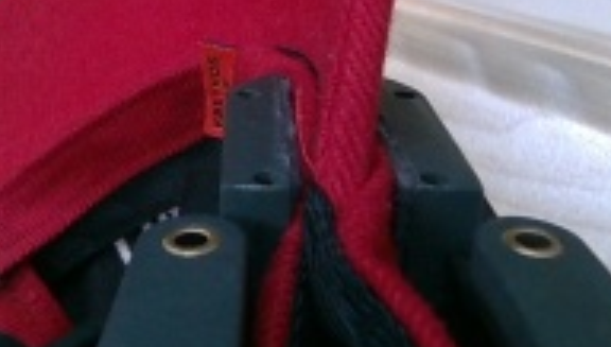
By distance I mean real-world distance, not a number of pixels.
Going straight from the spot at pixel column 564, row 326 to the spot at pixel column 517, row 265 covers 0.009 m.
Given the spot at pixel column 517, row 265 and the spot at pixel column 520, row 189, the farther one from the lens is the spot at pixel column 520, row 189.
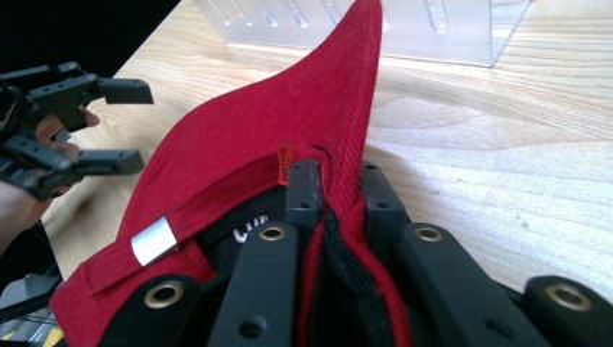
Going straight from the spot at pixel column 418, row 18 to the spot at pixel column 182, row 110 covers 0.255 m.
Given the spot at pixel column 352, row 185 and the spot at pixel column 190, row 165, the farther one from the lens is the spot at pixel column 190, row 165.
